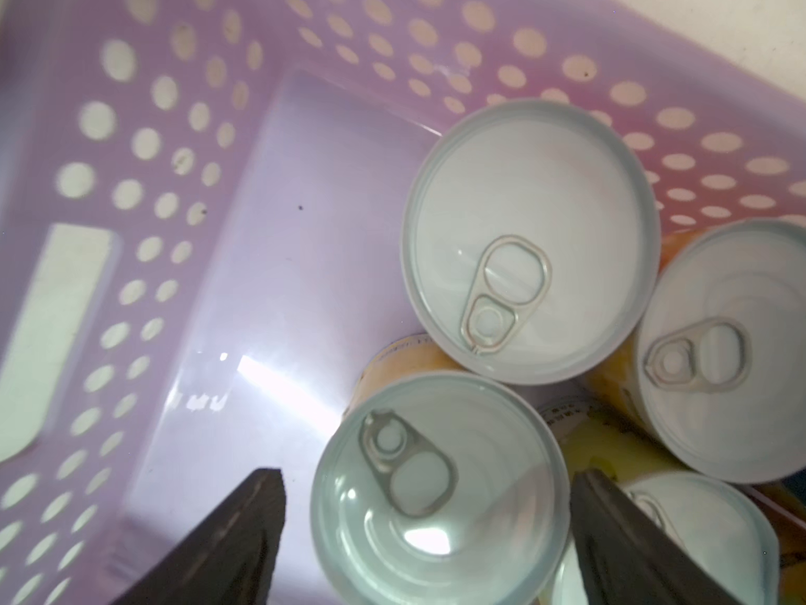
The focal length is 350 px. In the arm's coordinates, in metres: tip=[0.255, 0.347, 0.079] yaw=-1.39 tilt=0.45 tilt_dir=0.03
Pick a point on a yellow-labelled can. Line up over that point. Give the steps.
Yellow-labelled can: at (439, 488)
Where the gripper would land: (434, 478)
Offset right in the picture ≈ 0.001 m
Offset up in the picture ≈ -0.003 m
Picture right, in the arm's axes = (cos(yaw), sin(yaw)) = (cos(-1.39), sin(-1.39)) = (0.180, -0.984)
Picture up, in the arm's axes = (-sin(yaw), cos(yaw)) = (0.984, 0.180)
Move = offset right · picture right + offset up · picture up = 0.001 · (0.180, -0.984) + (-0.003) · (0.984, 0.180) = (-0.003, -0.002) m
Target = tip + move = (0.255, 0.347) + (-0.003, -0.002) = (0.252, 0.345) m
Distance to move = √((-0.003)² + (-0.002)²) = 0.004 m
Lined up before moving (within 0.02 m)? 0.004 < 0.02, so yes
